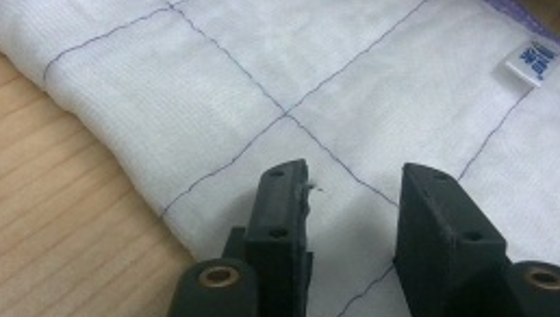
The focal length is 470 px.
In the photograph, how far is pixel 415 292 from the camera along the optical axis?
0.081 meters

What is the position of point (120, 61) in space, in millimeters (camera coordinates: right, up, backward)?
(-37, 23, -115)

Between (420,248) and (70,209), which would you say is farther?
(70,209)

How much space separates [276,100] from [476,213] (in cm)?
6.2

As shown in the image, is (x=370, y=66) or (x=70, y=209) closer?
(x=70, y=209)

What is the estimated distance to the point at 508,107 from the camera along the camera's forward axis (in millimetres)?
142

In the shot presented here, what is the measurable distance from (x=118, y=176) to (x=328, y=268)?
5.6 cm

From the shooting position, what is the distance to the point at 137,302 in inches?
3.89

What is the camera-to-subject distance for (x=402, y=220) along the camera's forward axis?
92 millimetres

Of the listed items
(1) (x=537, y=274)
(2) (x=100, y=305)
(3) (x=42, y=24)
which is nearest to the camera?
(1) (x=537, y=274)

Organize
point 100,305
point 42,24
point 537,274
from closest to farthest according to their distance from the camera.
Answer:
1. point 537,274
2. point 100,305
3. point 42,24

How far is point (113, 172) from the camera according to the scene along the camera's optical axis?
116 millimetres

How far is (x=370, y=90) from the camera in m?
0.133

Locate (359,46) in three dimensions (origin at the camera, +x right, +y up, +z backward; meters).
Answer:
(0.025, 0.034, -0.146)

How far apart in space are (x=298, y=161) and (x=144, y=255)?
0.041 meters

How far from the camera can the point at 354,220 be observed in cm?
10.1

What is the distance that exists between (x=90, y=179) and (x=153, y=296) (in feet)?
0.109

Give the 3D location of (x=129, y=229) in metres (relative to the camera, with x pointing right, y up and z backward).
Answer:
(-0.034, -0.016, -0.108)

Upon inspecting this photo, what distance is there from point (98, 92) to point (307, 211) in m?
0.063

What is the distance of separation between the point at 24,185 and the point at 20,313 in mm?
30

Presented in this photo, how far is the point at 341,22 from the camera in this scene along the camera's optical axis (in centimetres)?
15.3

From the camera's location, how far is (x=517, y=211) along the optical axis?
0.359 feet

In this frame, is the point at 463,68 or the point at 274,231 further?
the point at 463,68
